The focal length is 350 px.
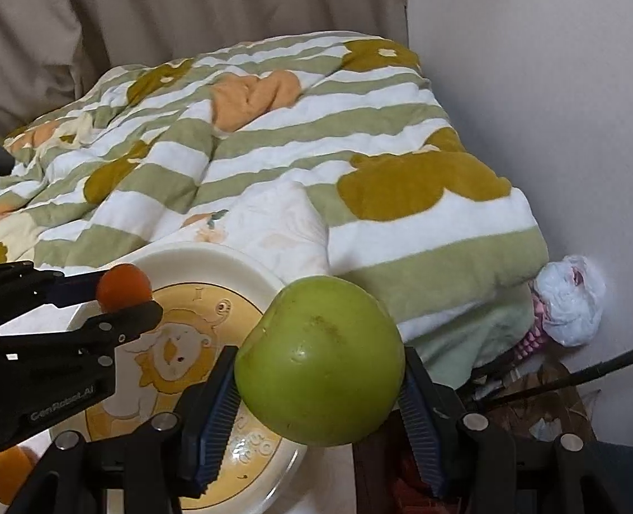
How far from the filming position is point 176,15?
931 millimetres

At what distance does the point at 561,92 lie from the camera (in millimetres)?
432

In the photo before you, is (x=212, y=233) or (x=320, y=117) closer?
(x=212, y=233)

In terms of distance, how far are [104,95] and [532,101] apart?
1.163 m

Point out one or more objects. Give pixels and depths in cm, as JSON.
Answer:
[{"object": "tangerine", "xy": [124, 284], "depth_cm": 18.1}, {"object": "crumpled white bag", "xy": [571, 301], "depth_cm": 46.1}, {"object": "big green apple", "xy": [320, 368], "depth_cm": 8.2}]

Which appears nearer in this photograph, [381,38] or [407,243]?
[407,243]

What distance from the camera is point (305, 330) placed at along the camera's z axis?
86mm

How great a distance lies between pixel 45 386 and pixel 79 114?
110.2 cm

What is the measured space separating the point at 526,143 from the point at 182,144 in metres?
0.692

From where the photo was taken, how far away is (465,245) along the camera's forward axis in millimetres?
365

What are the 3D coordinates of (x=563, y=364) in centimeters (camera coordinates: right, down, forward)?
(51.5, 21.9, 55.4)

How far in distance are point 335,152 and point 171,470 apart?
566 millimetres

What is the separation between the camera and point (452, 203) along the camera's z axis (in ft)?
1.226

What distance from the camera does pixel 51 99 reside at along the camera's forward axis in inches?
36.89

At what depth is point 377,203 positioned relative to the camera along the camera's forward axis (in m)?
0.417

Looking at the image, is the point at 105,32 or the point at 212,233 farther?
the point at 105,32

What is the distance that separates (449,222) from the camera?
0.371m

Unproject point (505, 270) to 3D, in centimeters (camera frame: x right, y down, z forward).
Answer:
(22.3, 1.5, 36.2)
